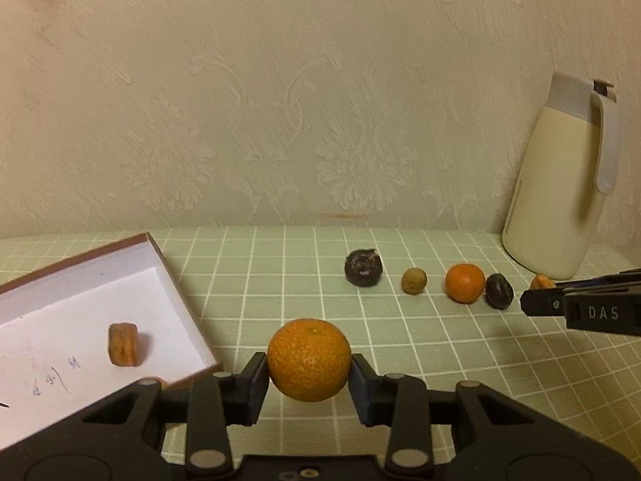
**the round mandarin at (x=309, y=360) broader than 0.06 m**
No.

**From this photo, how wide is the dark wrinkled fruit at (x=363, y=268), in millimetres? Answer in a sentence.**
For the dark wrinkled fruit at (x=363, y=268), the width is 40 mm.

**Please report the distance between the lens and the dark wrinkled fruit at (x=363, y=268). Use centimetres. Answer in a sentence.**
Relative to the camera, the dark wrinkled fruit at (x=363, y=268) sits at a depth of 34.3 cm.

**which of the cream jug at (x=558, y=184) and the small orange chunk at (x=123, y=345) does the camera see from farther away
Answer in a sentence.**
For the cream jug at (x=558, y=184) versus the small orange chunk at (x=123, y=345), the deeper object is the cream jug.

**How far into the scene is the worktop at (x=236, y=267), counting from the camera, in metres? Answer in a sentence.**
The estimated depth of the worktop at (x=236, y=267) from the camera is 0.367 m.

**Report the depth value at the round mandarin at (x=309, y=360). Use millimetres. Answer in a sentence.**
The depth of the round mandarin at (x=309, y=360) is 134 mm.

